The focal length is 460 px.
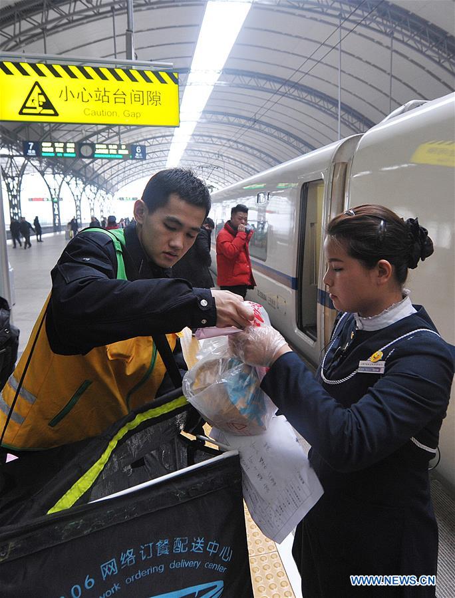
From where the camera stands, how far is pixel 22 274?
11062mm

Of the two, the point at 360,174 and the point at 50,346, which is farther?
the point at 360,174

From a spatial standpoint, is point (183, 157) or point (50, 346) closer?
point (50, 346)

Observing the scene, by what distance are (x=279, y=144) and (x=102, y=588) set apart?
30.3m

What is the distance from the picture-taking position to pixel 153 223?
1.44 metres

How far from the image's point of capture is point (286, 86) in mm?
21000

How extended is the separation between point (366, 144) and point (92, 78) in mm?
4012

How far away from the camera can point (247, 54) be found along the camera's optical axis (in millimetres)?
17719

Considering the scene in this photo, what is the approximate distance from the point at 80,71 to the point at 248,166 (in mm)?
33985

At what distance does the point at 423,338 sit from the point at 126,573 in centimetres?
85

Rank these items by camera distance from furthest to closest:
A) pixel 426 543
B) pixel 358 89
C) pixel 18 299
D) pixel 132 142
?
pixel 132 142 > pixel 358 89 > pixel 18 299 > pixel 426 543

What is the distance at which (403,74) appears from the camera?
15398mm

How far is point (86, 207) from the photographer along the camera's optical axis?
4259 cm

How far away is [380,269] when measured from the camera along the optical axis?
3.99ft

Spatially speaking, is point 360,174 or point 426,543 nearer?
point 426,543

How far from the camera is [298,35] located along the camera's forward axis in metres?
15.3

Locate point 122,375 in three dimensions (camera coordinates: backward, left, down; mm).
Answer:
(-1354, 306, 224)

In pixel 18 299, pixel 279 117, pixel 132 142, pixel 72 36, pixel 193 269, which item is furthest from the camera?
pixel 132 142

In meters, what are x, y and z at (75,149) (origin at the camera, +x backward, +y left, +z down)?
(-12.23, 4.01, -3.95)

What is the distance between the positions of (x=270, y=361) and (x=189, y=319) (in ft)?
0.75

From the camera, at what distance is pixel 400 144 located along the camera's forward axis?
304 cm

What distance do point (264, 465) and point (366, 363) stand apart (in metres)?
0.37

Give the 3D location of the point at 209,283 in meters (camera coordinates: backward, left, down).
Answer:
(-5.88, 0.22, -0.20)
